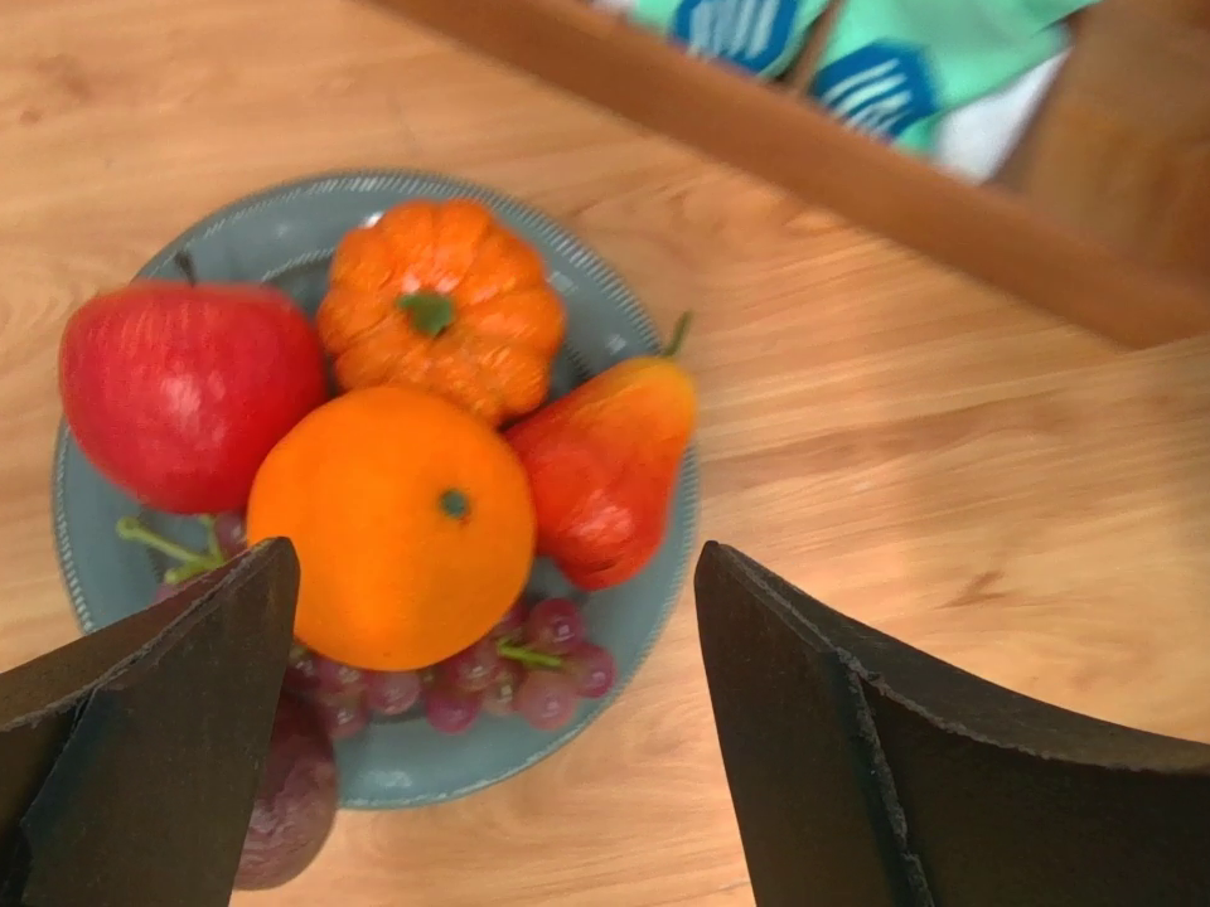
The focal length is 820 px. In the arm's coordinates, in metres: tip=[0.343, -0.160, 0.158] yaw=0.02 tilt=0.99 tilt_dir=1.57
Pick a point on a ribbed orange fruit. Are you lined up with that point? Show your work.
Ribbed orange fruit: at (441, 302)
Going straight down, the gripper lands at: (490, 562)
Offset right in the picture ≈ -0.014 m
Offset up in the picture ≈ 0.077 m
Picture right, in the arm's axes = (cos(yaw), sin(yaw)) = (cos(0.02), sin(0.02)) = (1.000, 0.020)
Picture up, in the arm's axes = (-sin(yaw), cos(yaw)) = (-0.020, 1.000)
Move = offset right · picture right + offset up · picture up = -0.014 · (1.000, 0.020) + 0.077 · (-0.020, 1.000) = (-0.016, 0.077) m
Goal = tip + move = (0.343, -0.160) + (-0.016, 0.077) = (0.327, -0.083) m
Distance to move = √((-0.016)² + 0.077²) = 0.079 m
Lined up (within 0.02 m)? 0.079 ≥ 0.02, so no
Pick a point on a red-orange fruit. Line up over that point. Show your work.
Red-orange fruit: at (605, 469)
Going straight down, the gripper lands at: (490, 562)
Offset right in the picture ≈ 0.035 m
Offset up in the picture ≈ 0.028 m
Picture right, in the arm's axes = (cos(yaw), sin(yaw)) = (cos(0.02), sin(0.02)) = (1.000, 0.020)
Picture up, in the arm's axes = (-sin(yaw), cos(yaw)) = (-0.020, 1.000)
Move = offset right · picture right + offset up · picture up = 0.035 · (1.000, 0.020) + 0.028 · (-0.020, 1.000) = (0.034, 0.029) m
Goal = tip + move = (0.343, -0.160) + (0.034, 0.029) = (0.377, -0.131) m
Distance to move = √(0.034² + 0.029²) = 0.045 m
Lined up before moving (within 0.02 m)? 0.045 ≥ 0.02, so no
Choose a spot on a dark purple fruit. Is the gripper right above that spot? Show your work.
Dark purple fruit: at (298, 803)
Going straight down, the gripper lands at: (490, 562)
Offset right in the picture ≈ -0.051 m
Offset up in the picture ≈ -0.066 m
Picture right, in the arm's axes = (cos(yaw), sin(yaw)) = (cos(0.02), sin(0.02)) = (1.000, 0.020)
Picture up, in the arm's axes = (-sin(yaw), cos(yaw)) = (-0.020, 1.000)
Move = offset right · picture right + offset up · picture up = -0.051 · (1.000, 0.020) + (-0.066) · (-0.020, 1.000) = (-0.050, -0.067) m
Goal = tip + move = (0.343, -0.160) + (-0.050, -0.067) = (0.293, -0.227) m
Distance to move = √((-0.050)² + (-0.067)²) = 0.084 m
Lined up (within 0.02 m)? 0.084 ≥ 0.02, so no
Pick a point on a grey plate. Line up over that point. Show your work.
Grey plate: at (252, 236)
Going straight down, the gripper lands at: (490, 562)
Offset right in the picture ≈ -0.085 m
Offset up in the picture ≈ 0.114 m
Picture right, in the arm's axes = (cos(yaw), sin(yaw)) = (cos(0.02), sin(0.02)) = (1.000, 0.020)
Picture up, in the arm's axes = (-sin(yaw), cos(yaw)) = (-0.020, 1.000)
Move = offset right · picture right + offset up · picture up = -0.085 · (1.000, 0.020) + 0.114 · (-0.020, 1.000) = (-0.087, 0.112) m
Goal = tip + move = (0.343, -0.160) + (-0.087, 0.112) = (0.256, -0.048) m
Distance to move = √((-0.087)² + 0.112²) = 0.142 m
Lined up before moving (within 0.02 m)? 0.142 ≥ 0.02, so no
